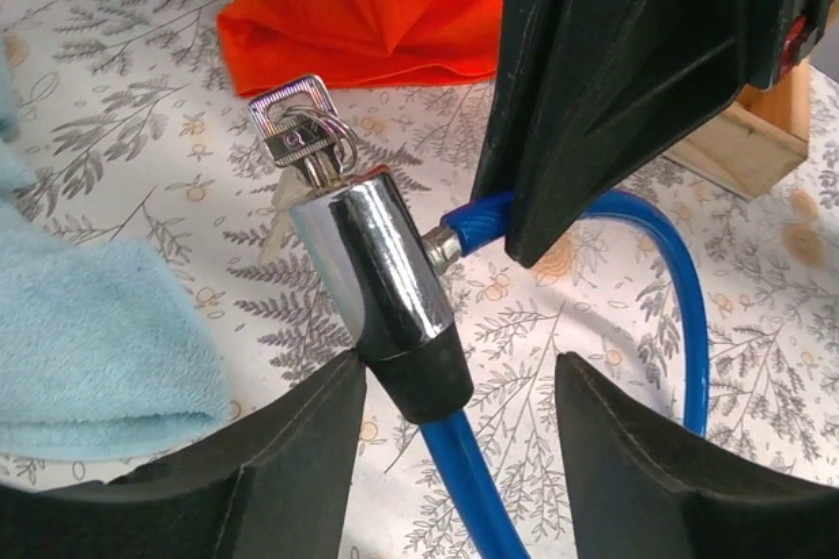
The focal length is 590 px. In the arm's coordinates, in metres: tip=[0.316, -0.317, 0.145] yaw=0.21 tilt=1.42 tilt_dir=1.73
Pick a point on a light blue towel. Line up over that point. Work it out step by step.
Light blue towel: at (57, 359)
Going straight down, the gripper lands at: (462, 361)
Gap right in the picture ~ -0.121 m
Gap up in the picture ~ 0.025 m
Picture right, in the arm's axes = (cos(yaw), sin(yaw)) = (cos(0.21), sin(0.21)) = (0.978, 0.208)
Picture up, in the arm's axes = (-sin(yaw), cos(yaw)) = (-0.208, 0.978)
Move = gap right * picture right + gap up * picture up = -0.121 * (0.978, 0.208) + 0.025 * (-0.208, 0.978) = (-0.124, -0.001) m
Target = tip + move = (0.316, -0.317) + (-0.124, -0.001) = (0.192, -0.318) m
Distance to move = sqrt((-0.124)**2 + (-0.001)**2) = 0.124 m
Lined up already (within 0.02 m)? 0.124 >= 0.02, so no
